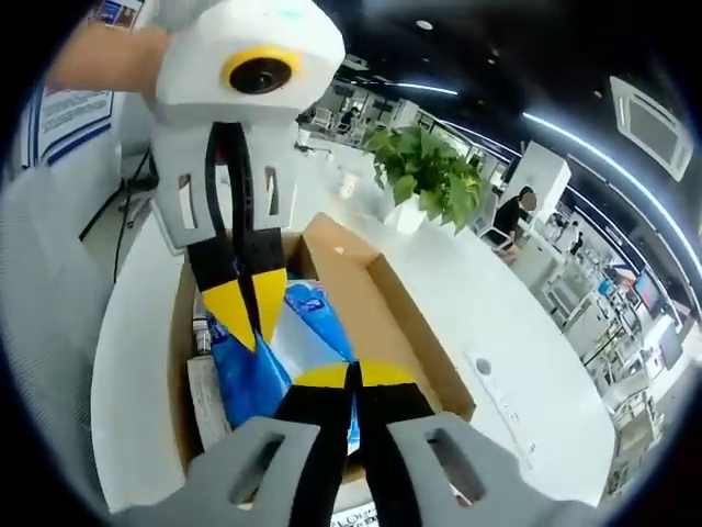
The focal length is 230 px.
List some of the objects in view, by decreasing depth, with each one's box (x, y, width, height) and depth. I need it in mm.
office chair: [310, 108, 22, 23]; 4959 mm
office chair: [471, 190, 40, 61]; 2402 mm
green potted plant: [364, 125, 121, 109]; 518 mm
cardboard box: [169, 214, 306, 255]; 330 mm
small bottle: [192, 290, 20, 66]; 210 mm

